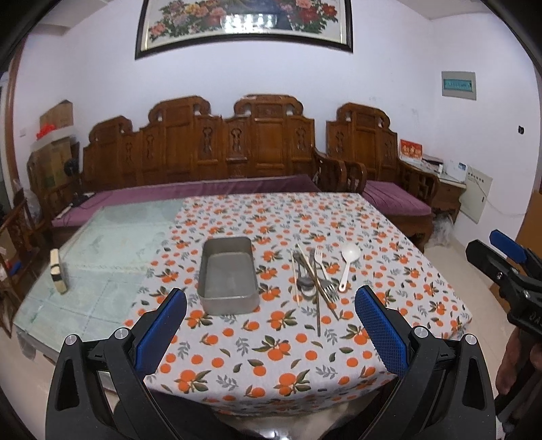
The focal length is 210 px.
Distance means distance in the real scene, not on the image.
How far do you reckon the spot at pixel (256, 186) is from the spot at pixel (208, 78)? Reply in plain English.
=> Straight line: 96 centimeters.
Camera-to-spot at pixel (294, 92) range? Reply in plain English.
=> Roughly 134 centimeters.
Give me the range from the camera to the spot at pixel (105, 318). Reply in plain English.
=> It's roughly 34 centimeters from the lens.
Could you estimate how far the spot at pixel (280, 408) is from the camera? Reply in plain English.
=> It's 28 centimeters away.
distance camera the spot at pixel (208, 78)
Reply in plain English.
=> Its depth is about 123 centimeters.
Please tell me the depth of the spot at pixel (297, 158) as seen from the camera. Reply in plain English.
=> It's 150 centimeters away.
